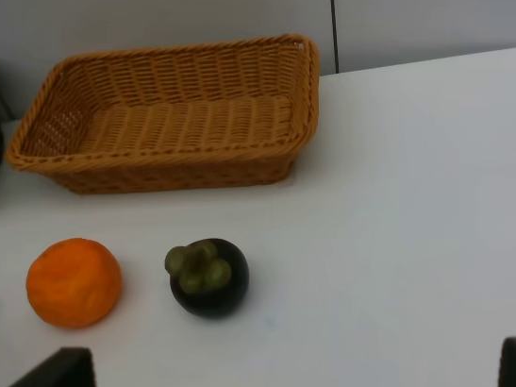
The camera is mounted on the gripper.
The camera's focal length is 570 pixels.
How far do you reckon the mangosteen seen at [208, 276] is from the orange-tan basket seen at [165, 161]?
A: 13.1cm B: 18.6cm
Answer: A
How much length does the orange-tan basket seen at [165, 161] have?
A: 106.0cm B: 55.8cm C: 29.3cm
Answer: C
When you look at this photo, can you tell me which of the two, the mangosteen seen at [208, 276] or the orange-tan basket seen at [165, 161], is positioned farther away from the camera that took it?
A: the orange-tan basket B: the mangosteen
Answer: A
